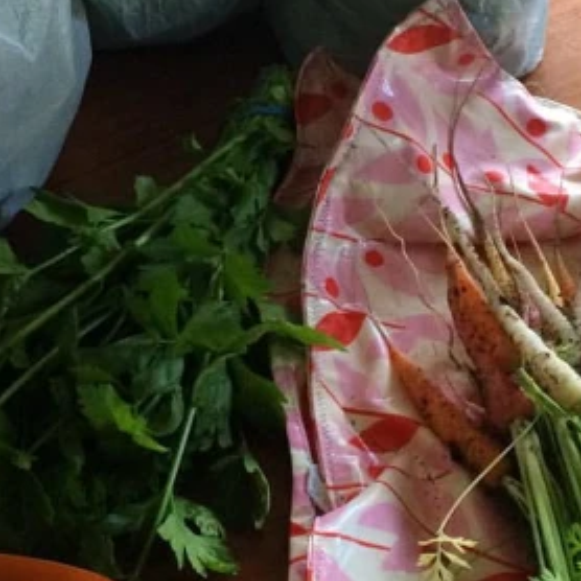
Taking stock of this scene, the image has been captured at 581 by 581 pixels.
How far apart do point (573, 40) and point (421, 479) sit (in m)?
0.36

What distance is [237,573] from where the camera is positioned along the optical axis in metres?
0.61

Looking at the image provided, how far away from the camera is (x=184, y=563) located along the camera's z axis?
1.99 ft

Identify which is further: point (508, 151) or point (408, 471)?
point (508, 151)

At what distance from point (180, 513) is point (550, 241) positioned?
295 millimetres

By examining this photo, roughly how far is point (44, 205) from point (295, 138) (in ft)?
0.58

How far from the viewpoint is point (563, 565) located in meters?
0.58

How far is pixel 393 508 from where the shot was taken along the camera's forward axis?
631 millimetres

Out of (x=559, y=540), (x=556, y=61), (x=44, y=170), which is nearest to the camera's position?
(x=559, y=540)

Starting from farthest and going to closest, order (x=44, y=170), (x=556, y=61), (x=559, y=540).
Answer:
1. (x=556, y=61)
2. (x=44, y=170)
3. (x=559, y=540)

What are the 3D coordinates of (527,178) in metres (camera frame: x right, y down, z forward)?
(0.14, -0.07, 0.76)

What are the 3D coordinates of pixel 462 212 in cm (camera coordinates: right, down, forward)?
(10, -5, 73)

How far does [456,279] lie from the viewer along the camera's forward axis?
68 centimetres

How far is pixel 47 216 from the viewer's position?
2.12ft

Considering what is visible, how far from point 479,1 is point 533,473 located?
0.30 m

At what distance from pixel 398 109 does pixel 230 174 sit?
11 centimetres

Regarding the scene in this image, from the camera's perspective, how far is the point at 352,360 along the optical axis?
26.8 inches

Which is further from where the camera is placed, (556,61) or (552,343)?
(556,61)

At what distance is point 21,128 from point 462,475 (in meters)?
0.29

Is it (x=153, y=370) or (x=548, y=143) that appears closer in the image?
(x=153, y=370)

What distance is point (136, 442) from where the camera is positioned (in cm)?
58

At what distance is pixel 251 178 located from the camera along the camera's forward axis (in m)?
0.71

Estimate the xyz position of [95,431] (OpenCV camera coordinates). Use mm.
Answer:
(-94, 68, 595)
